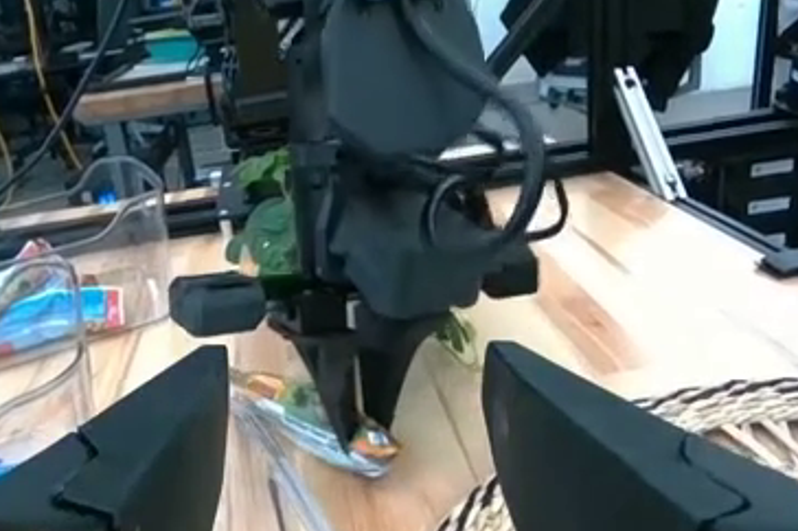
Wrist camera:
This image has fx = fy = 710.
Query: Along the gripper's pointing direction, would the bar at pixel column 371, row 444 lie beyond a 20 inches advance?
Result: No
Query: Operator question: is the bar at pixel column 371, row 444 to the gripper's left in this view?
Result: No
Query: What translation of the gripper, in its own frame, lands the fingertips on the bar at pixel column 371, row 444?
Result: Right 1.1 inches; down 6.4 inches; forward 8.5 inches
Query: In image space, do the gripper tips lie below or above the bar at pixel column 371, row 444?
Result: Above
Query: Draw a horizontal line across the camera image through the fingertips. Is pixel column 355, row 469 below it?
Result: Yes
